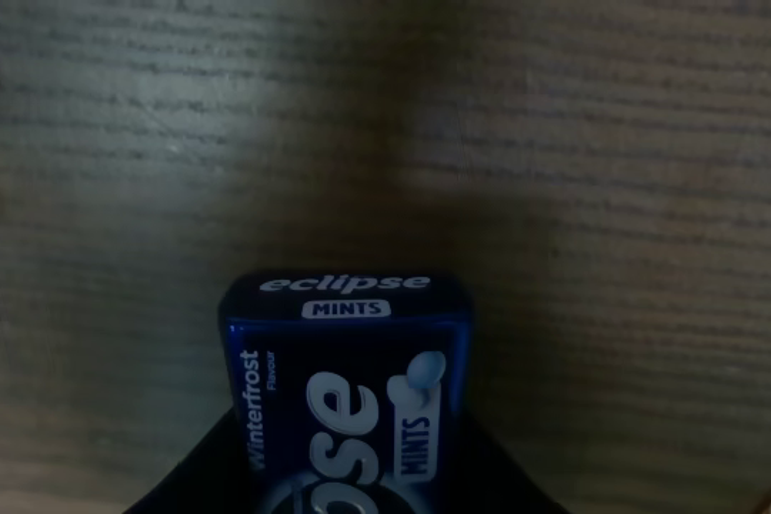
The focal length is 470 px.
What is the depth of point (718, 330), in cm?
9.4
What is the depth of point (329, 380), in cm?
6.6
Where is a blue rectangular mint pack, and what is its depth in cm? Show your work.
Position in the image: (349, 343)
Endpoints: (233, 392), (463, 392)
Size in pixels = 463 - 233 = 230 px
Real size: about 3.3 cm
Depth = focal length * real size / size in pixels = 470 * 3.3 / 230 = 6.7 cm
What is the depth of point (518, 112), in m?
0.081
